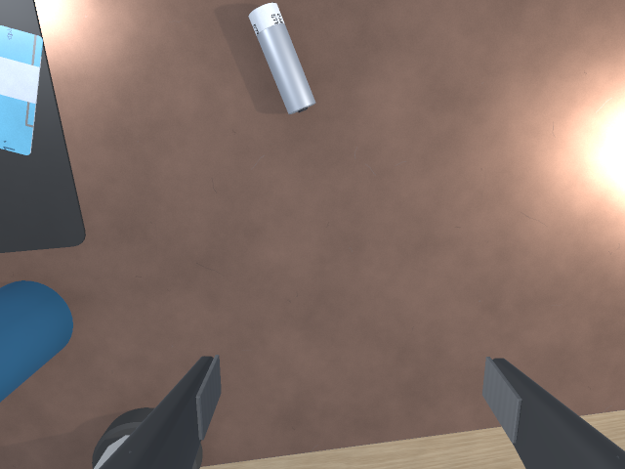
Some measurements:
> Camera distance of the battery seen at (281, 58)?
Somewhere near 28.7 cm.
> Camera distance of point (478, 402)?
Somewhere near 37.1 cm.
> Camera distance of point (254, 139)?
Somewhere near 32.0 cm.
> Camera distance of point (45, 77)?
Somewhere near 30.9 cm.
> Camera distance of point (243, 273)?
Somewhere near 34.5 cm.
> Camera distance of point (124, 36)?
Somewhere near 30.4 cm.
